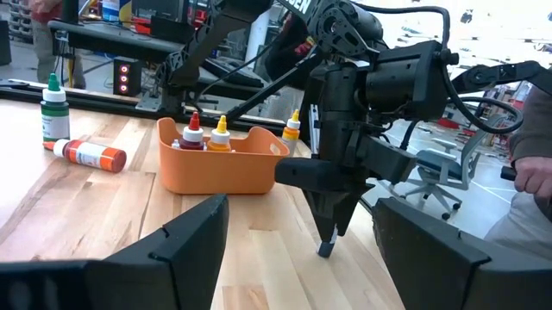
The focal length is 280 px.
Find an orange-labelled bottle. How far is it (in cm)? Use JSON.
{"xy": [84, 153], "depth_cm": 42.6}
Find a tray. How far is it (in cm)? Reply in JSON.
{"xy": [198, 171], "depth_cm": 41.6}
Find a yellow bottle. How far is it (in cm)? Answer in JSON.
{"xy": [219, 142], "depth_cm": 44.6}
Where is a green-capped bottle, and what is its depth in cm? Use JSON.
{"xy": [54, 106], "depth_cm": 44.3}
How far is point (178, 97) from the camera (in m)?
0.73
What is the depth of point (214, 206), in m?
0.09
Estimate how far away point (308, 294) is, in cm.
31.6
